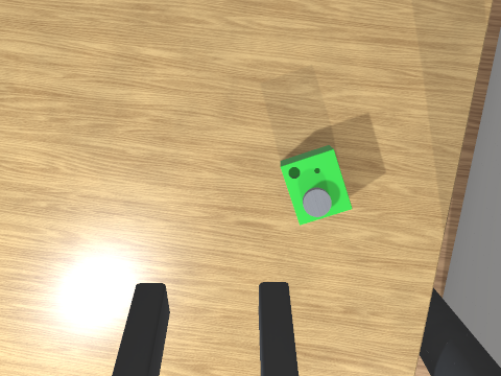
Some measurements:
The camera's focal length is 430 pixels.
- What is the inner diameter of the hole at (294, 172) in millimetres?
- 13 millimeters
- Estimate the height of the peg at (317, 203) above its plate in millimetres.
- 12 millimeters
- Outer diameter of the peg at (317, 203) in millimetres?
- 31 millimeters
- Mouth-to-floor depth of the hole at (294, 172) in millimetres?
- 16 millimeters
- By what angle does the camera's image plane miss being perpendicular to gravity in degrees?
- 11°
